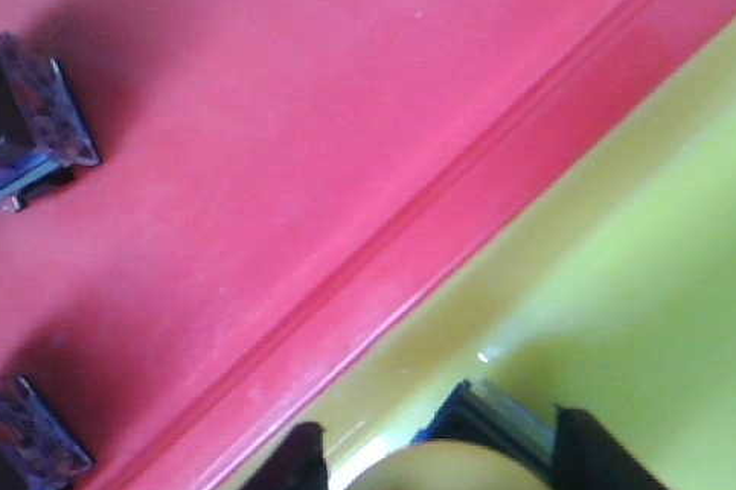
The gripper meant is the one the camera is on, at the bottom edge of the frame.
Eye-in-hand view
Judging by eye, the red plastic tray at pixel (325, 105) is 19 centimeters from the camera.
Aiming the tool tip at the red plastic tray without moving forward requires 3 centimeters left and 4 centimeters up.
